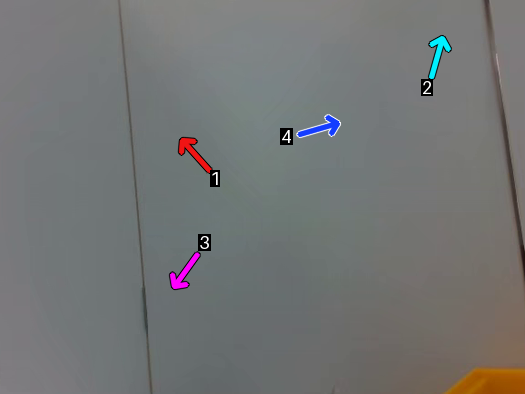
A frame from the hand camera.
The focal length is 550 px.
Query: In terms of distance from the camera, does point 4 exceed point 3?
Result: No.
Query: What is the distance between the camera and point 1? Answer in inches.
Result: 23.7 inches.
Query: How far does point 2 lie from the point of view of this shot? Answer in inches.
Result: 18.3 inches.
